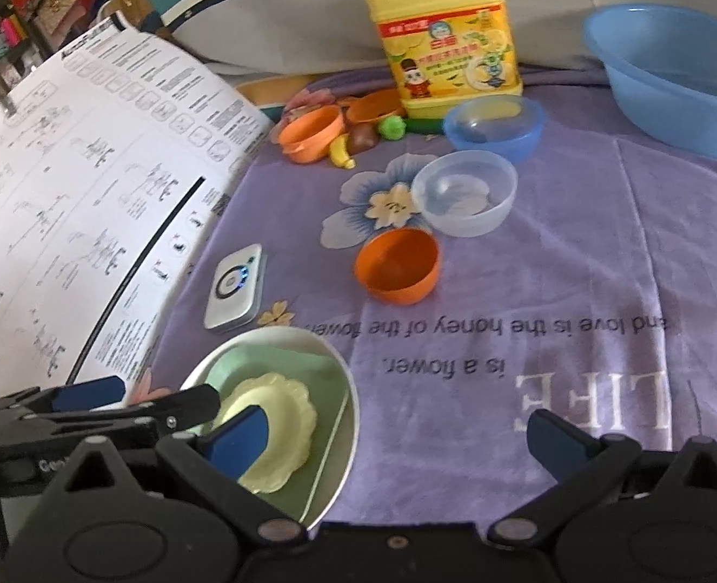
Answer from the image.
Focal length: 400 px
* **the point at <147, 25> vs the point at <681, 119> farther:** The point at <147, 25>.
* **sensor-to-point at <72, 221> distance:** 44cm.
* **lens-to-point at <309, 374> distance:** 30cm.
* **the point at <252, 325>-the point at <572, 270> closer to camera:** The point at <572, 270>.
